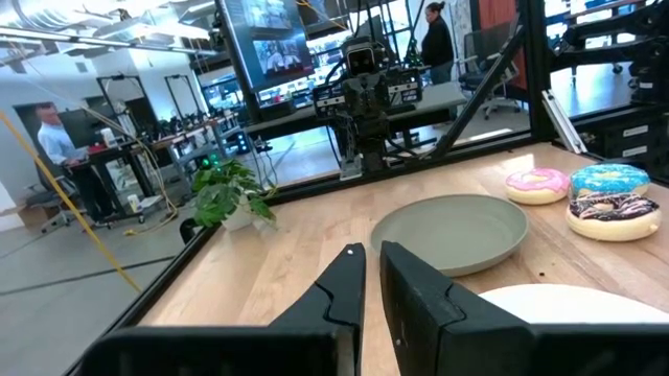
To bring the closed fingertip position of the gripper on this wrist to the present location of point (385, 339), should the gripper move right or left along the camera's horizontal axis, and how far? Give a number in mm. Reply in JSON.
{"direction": "right", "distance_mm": 36}

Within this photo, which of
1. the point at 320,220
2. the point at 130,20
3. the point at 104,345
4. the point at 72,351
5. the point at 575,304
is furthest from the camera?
the point at 130,20

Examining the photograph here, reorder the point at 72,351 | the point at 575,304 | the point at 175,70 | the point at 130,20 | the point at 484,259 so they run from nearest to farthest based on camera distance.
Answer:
the point at 575,304, the point at 484,259, the point at 72,351, the point at 130,20, the point at 175,70

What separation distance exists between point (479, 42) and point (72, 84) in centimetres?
513.6

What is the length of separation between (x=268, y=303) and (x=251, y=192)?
29.4 centimetres

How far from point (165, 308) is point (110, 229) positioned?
14.562 ft

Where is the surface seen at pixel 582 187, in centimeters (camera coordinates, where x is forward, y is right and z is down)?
(44.6, 32.7, -0.5)

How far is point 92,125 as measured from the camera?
4.019 metres

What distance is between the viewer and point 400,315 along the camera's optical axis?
8.2 centimetres

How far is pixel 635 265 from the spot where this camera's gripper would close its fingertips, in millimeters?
354

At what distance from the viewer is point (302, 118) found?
3.931 ft

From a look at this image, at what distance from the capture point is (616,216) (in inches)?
14.30

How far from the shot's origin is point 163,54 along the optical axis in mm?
4848

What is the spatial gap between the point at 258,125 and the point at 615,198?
1060mm

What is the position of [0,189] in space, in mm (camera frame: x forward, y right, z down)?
(4214, -4230, -23)

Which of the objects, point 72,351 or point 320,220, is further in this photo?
point 72,351

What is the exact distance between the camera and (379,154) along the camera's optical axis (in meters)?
0.751

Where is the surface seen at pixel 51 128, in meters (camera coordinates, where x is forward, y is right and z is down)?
(3.816, -3.255, -0.712)

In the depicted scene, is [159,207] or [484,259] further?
[159,207]

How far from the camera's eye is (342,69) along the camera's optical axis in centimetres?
60.0

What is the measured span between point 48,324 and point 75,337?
0.445 metres

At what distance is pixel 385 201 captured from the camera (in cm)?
64.1

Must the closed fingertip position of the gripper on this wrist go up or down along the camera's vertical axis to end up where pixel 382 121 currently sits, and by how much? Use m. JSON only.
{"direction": "up", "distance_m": 0.165}

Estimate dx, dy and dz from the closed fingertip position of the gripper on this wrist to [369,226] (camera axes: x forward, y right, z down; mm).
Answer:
(448, 43, 38)

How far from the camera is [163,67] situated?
4860 mm

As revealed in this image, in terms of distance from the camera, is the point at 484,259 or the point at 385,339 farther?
the point at 484,259

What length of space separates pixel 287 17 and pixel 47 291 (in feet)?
9.747
